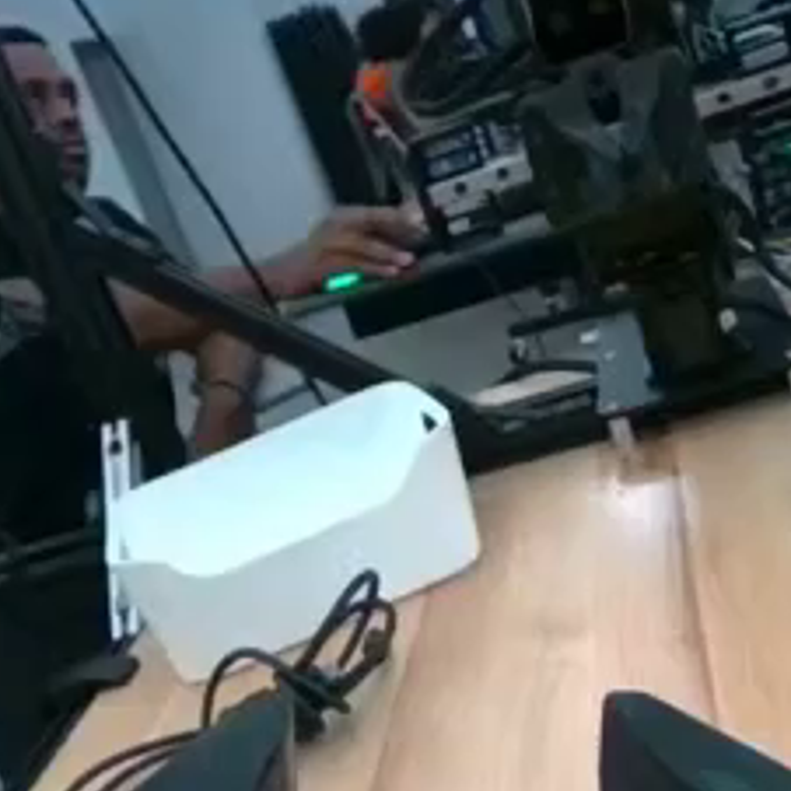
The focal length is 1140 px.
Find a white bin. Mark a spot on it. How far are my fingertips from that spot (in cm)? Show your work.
Where the fingertips would meet: at (463, 732), depth: about 10.9 cm
White bin: at (337, 477), depth: about 68.6 cm
Ahead = object depth - fingertip depth = 68.6 - 10.9 = 57.7 cm
Right of the fingertips: about -2.0 cm
Down from the fingertips: about -5.5 cm
Total distance = sqrt(ahead^2 + right^2 + down^2) = sqrt(57.7^2 + (-2.0)^2 + (-5.5)^2) = 58.0 cm
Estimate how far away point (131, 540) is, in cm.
66.6
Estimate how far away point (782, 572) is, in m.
0.492
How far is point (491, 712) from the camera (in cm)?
48.0
